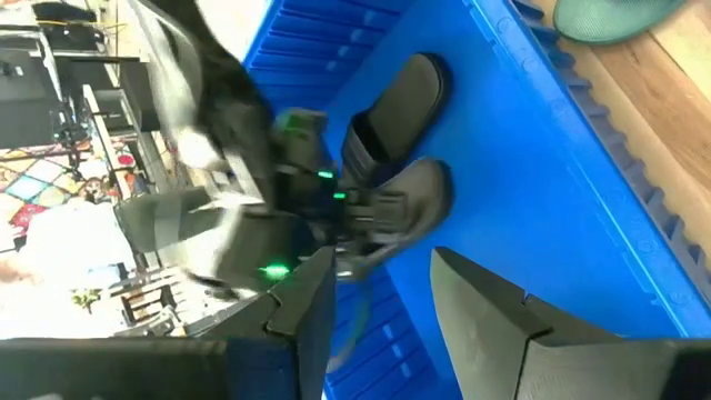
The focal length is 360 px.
[INFO] est. length of the black slide at pixel x=386, y=128 (inches): 8.7
